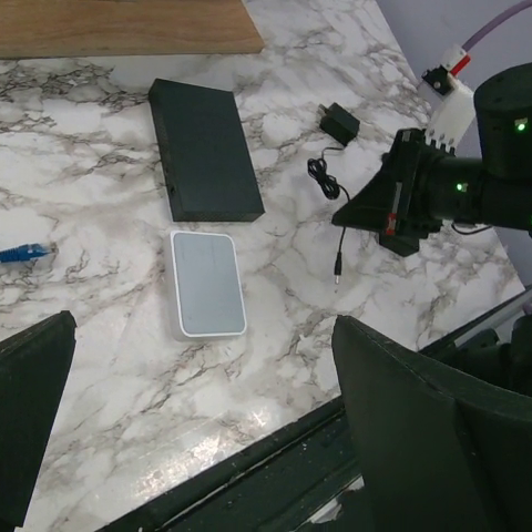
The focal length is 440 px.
Prompt: Is it a mistake to think the black box at [210, 176] is larger in real life than the plug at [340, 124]?
Response: No.

Prompt: If claim one is that the plug is narrower than the black box at [210, 176] and claim two is that the plug is wider than the black box at [210, 176], which is accurate, claim two or claim one?
Response: Claim one.

